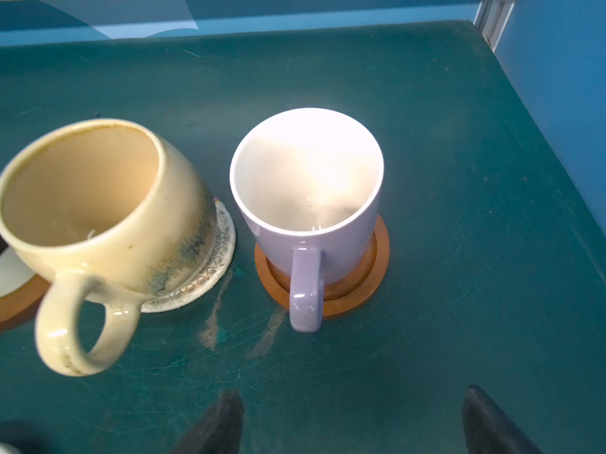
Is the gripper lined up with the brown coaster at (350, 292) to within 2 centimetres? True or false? False
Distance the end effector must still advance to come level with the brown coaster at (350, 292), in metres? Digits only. 0.121
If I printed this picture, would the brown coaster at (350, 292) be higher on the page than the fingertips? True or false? True
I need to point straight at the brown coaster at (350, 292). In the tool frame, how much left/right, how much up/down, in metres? right by 0.006 and down by 0.047
